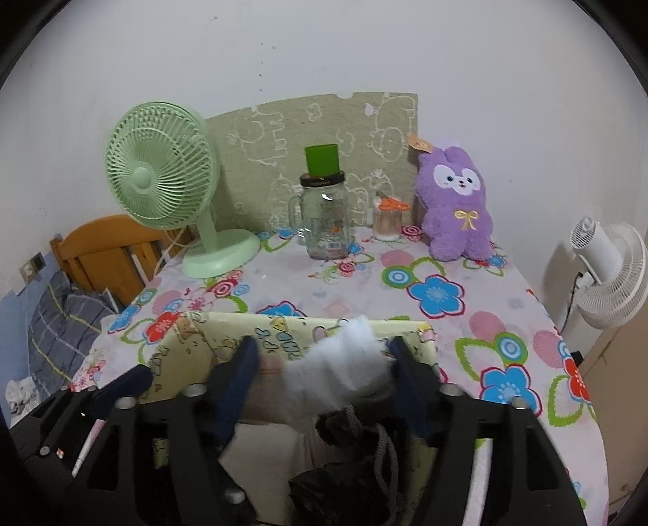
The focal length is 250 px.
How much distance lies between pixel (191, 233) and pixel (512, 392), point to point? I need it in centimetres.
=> I'd say 70.7 cm.
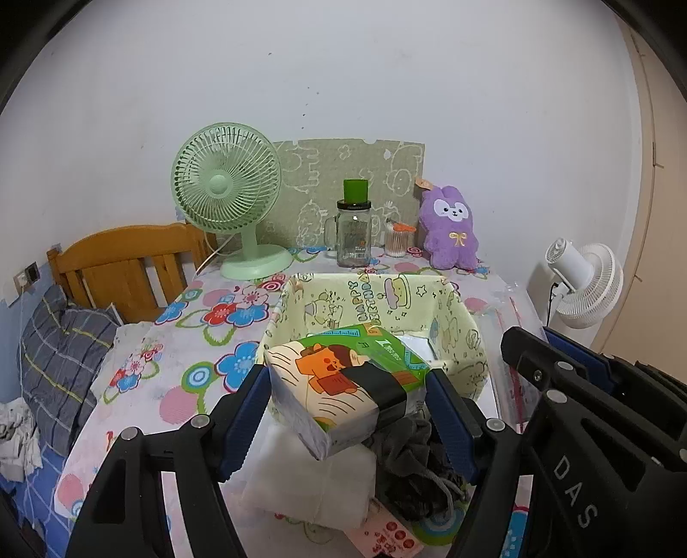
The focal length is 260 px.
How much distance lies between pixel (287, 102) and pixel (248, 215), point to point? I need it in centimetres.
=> I'd say 32.5 cm.
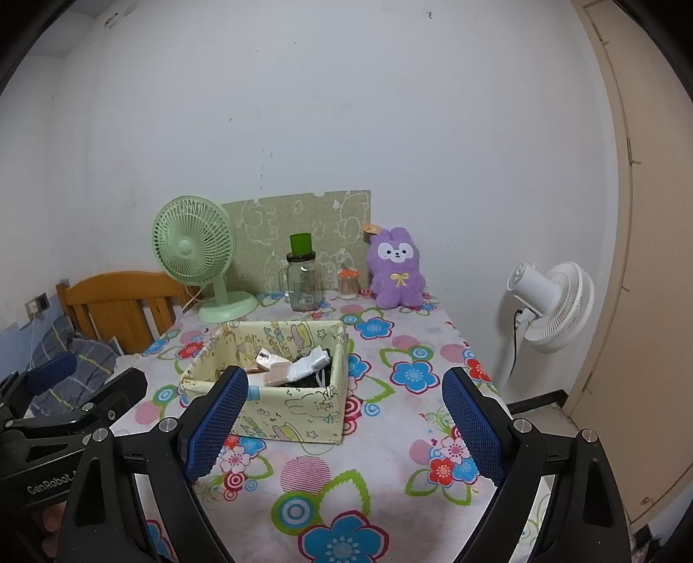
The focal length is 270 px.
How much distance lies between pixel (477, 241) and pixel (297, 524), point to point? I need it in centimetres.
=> I'd say 80.1 cm.
